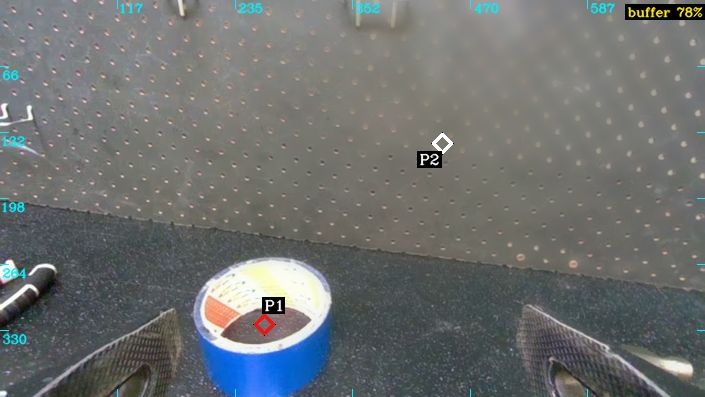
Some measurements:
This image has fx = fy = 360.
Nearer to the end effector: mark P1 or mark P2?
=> mark P1
